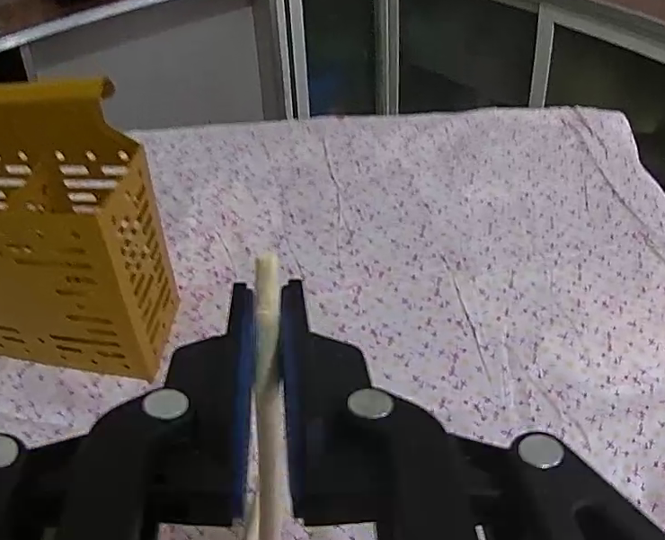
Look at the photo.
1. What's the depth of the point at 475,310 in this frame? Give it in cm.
37.3 cm
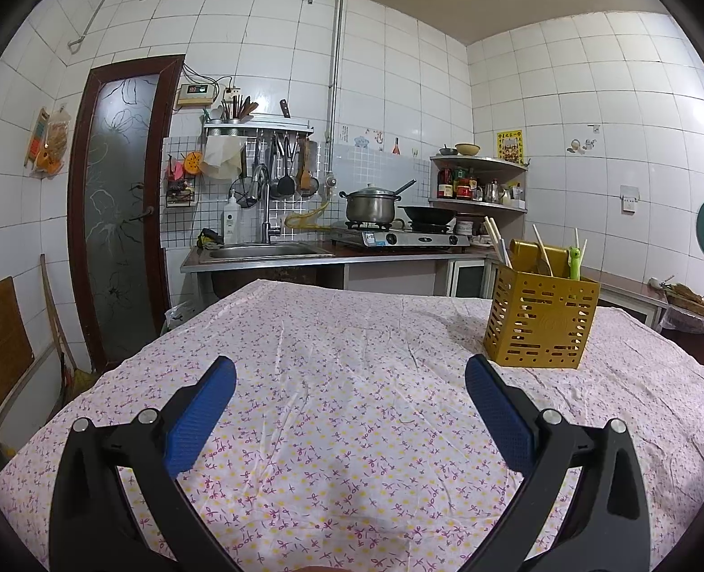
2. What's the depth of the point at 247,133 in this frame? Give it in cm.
120.7 cm
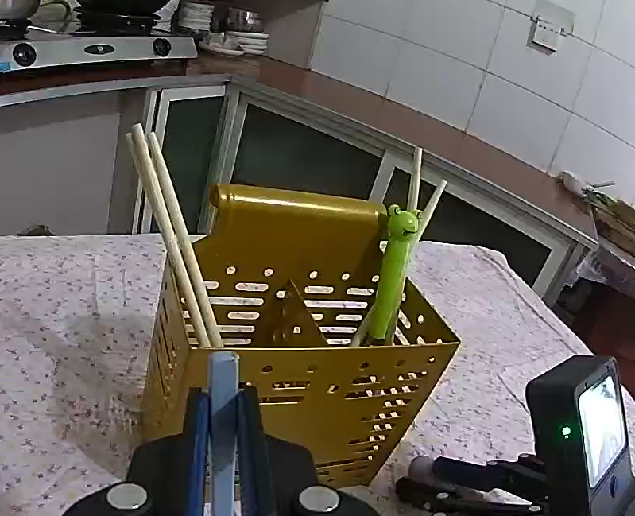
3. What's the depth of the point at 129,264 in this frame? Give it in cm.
43.8 cm
